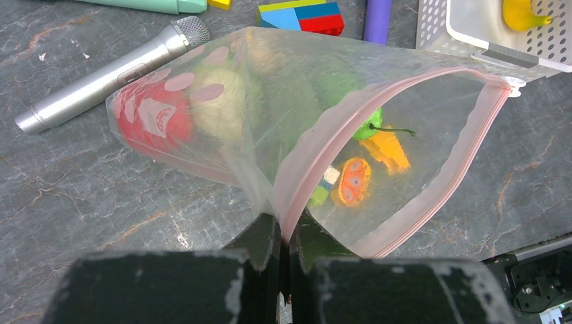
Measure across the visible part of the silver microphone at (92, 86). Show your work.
Physical size ≈ 23.1 cm
Opposite edges: (20, 128), (203, 23)
Size in the image = √((203 - 20)² + (128 - 23)²) = 211 px
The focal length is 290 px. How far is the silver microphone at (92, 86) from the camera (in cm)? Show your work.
Distance from the camera = focal length · physical size / size in the image = 290 · 23.1 / 211 = 31.7 cm
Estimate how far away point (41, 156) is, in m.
0.33
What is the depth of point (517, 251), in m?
0.43
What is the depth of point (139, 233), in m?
0.34
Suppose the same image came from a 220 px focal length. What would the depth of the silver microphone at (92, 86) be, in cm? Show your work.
Distance from the camera = focal length · physical size / size in the image = 220 · 23.1 / 211 = 24.1 cm
